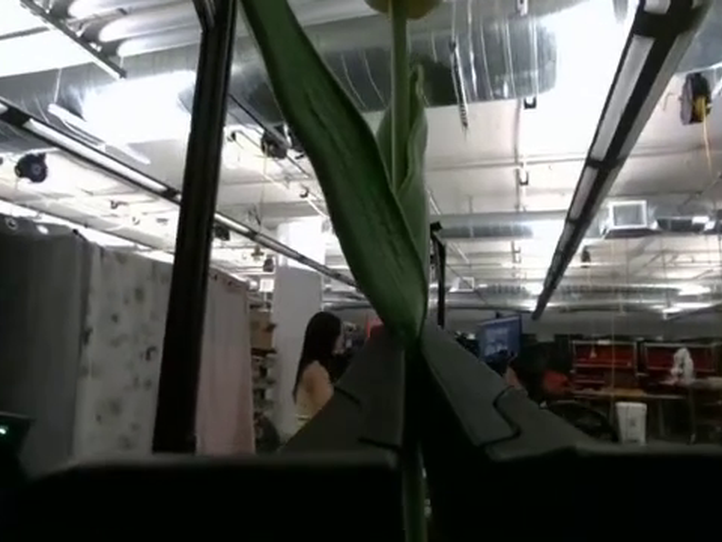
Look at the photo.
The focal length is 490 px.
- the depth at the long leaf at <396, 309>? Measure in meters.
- ~0.10 meters
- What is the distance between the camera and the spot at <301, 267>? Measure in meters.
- ~5.43 meters
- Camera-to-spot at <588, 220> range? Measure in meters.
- ~3.49 meters
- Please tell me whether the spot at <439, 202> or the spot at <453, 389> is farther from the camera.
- The spot at <439, 202>
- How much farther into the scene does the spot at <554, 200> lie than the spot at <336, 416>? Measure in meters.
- ~4.60 meters
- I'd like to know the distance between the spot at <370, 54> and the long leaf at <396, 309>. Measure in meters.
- ~2.53 meters
